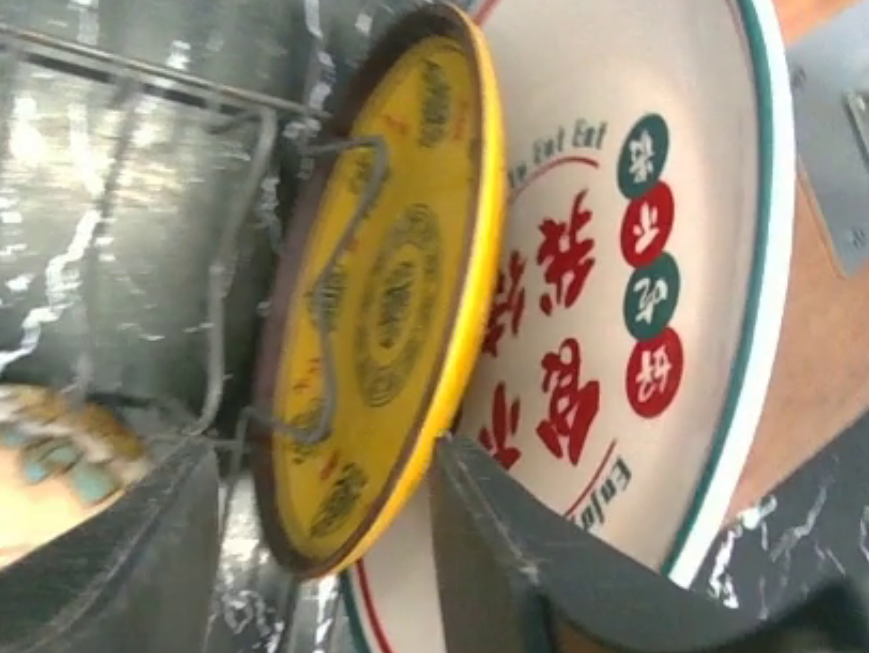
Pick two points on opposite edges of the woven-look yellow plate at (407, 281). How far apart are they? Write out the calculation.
Actual span: about 15.3 cm
Opposite edges: (316, 574), (449, 7)
Span in pixels = sqrt((449 - 316)^2 + (574 - 7)^2) = 582 px
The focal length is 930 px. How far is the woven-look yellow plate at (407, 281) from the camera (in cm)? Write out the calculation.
Depth = focal length * actual span / span in pixels = 930 * 15.3 / 582 = 24.4 cm
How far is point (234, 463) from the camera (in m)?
0.320
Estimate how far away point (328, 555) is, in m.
0.238
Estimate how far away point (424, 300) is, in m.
0.231
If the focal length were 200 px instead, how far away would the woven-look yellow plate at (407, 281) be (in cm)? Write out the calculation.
Depth = focal length * actual span / span in pixels = 200 * 15.3 / 582 = 5.3 cm
